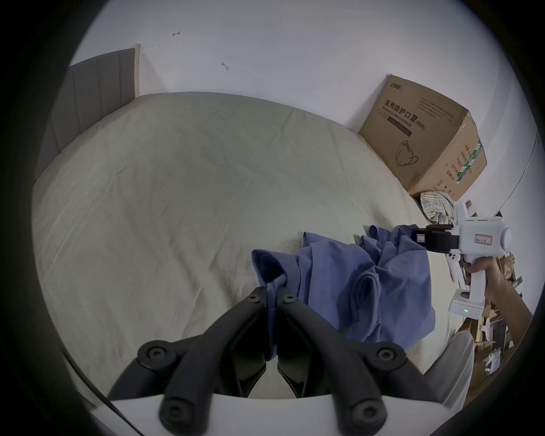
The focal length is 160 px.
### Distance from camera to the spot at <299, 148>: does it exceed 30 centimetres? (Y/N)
Y.

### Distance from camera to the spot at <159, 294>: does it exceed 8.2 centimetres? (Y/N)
Y.

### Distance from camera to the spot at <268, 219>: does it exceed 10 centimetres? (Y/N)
Y.

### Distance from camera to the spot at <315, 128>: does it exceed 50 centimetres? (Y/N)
Y.

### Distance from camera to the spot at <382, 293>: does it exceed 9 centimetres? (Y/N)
Y.

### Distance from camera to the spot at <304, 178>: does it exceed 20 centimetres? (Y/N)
Y.

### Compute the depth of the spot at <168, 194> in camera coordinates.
Approximately 22.2 centimetres.

